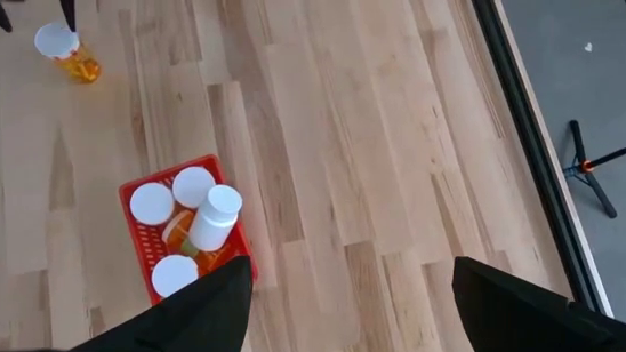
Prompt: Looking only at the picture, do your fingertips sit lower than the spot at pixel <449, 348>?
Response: no

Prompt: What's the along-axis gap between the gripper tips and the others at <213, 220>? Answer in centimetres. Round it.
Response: about 25 centimetres

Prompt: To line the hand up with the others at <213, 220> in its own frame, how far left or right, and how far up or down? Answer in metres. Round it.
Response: left 0.12 metres; down 0.09 metres

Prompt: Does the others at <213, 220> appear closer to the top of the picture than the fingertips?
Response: yes

